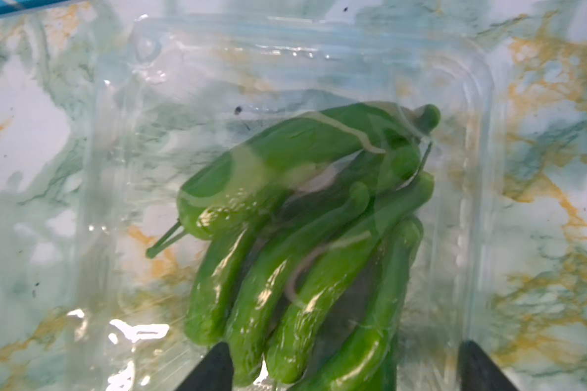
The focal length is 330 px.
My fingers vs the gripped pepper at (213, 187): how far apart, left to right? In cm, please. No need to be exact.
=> 4 cm left
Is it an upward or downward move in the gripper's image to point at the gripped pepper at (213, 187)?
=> Up
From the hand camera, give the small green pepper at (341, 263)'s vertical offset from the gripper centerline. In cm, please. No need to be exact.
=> 1 cm up
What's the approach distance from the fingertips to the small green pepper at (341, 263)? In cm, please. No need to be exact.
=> 3 cm
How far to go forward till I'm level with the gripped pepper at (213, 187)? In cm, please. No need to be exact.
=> 4 cm
